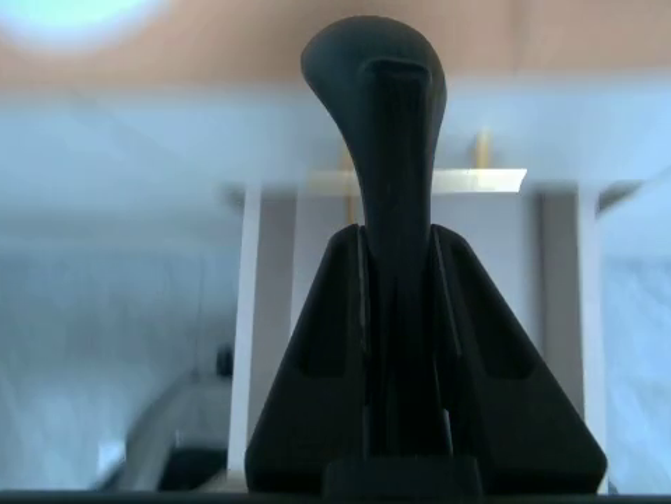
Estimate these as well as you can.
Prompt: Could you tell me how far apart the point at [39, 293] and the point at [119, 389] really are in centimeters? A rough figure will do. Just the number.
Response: 30

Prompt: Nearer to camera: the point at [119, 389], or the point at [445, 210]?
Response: point at [445, 210]

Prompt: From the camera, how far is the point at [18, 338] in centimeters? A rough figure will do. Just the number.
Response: 114

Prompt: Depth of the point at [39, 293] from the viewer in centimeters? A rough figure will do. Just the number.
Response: 113

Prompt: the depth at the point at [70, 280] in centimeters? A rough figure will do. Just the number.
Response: 112

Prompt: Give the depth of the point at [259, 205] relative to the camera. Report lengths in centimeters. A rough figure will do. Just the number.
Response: 49

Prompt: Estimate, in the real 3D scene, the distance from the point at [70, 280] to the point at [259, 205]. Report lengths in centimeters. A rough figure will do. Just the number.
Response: 84

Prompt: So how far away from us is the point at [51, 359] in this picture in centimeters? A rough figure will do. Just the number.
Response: 113

